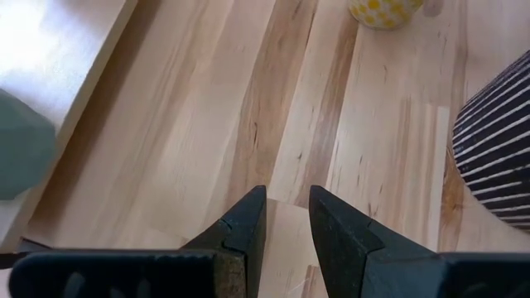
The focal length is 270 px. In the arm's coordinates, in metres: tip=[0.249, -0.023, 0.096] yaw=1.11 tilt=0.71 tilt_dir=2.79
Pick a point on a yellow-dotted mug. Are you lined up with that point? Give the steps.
Yellow-dotted mug: at (379, 13)
Spot straight below the gripper: (293, 223)
Gap right in the picture: about 0.081 m
Gap up in the picture: about 0.174 m
Picture right, in the arm's axes = (cos(yaw), sin(yaw)) = (cos(1.11), sin(1.11)) = (0.445, 0.896)
Picture up, in the arm's axes = (-sin(yaw), cos(yaw)) = (-0.896, 0.445)
Move = gap right * picture right + gap up * picture up = 0.081 * (0.445, 0.896) + 0.174 * (-0.896, 0.445) = (-0.120, 0.150) m
Goal = tip + move = (0.249, -0.023) + (-0.120, 0.150) = (0.129, 0.127) m
Distance to move = sqrt((-0.120)^2 + 0.150^2) = 0.192 m
Lined up (within 0.02 m)? 0.192 >= 0.02, so no
